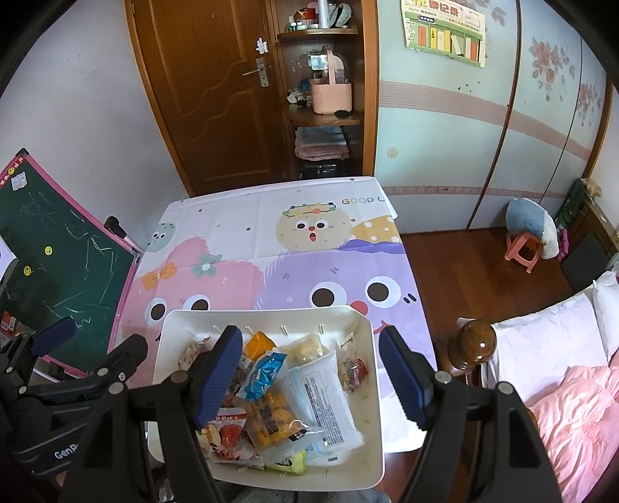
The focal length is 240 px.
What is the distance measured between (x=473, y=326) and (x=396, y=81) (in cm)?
87.2

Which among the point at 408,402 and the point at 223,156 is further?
the point at 223,156

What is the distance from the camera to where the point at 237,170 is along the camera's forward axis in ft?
5.149

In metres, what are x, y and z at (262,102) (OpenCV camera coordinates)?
(-0.292, -1.004, 1.173)

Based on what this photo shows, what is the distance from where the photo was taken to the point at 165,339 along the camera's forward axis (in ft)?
1.017

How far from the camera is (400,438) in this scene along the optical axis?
0.263 meters

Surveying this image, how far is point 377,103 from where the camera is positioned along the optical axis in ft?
2.383

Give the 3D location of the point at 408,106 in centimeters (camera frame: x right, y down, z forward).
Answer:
(39.9, -65.0, 73.8)

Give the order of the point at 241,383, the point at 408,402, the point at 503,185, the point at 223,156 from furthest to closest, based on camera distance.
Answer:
1. the point at 223,156
2. the point at 503,185
3. the point at 241,383
4. the point at 408,402

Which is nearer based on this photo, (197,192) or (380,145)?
(380,145)

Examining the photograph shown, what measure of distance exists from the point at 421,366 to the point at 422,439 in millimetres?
302

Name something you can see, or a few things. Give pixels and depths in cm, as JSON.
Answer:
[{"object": "long white packet", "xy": [325, 398], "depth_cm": 26.7}, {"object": "blue packet", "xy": [265, 371], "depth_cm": 26.6}, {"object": "wooden bedpost", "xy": [476, 341], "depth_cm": 42.7}, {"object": "red-and-white packet", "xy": [226, 428], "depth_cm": 23.4}, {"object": "white tray", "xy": [270, 315], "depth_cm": 33.5}, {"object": "yellow cracker packet", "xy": [270, 417], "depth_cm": 24.6}]

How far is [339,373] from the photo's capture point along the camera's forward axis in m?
0.314

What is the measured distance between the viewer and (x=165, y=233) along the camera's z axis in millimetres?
583

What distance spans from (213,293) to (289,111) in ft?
3.318

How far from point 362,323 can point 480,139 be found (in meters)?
1.165

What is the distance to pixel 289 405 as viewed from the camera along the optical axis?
26.0 cm

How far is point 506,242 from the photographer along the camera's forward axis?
121.0cm
